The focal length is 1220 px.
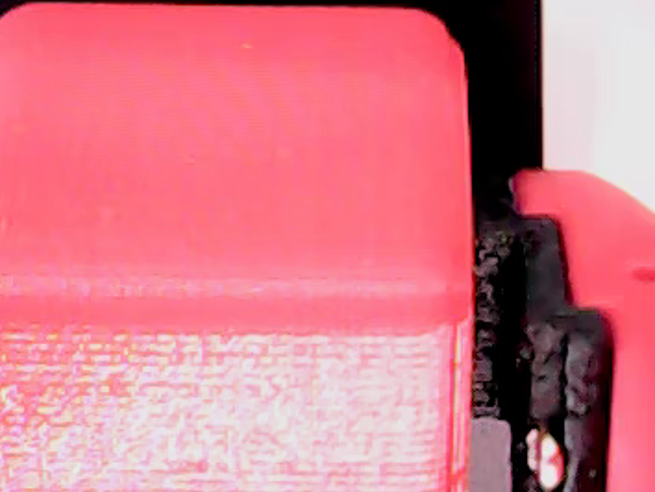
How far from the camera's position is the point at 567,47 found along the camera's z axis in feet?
0.20

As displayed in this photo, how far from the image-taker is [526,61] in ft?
0.21

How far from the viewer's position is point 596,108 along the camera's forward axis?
0.209 ft

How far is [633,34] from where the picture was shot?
62 mm

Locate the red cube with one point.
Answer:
[206,307]

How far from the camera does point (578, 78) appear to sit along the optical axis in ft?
0.21
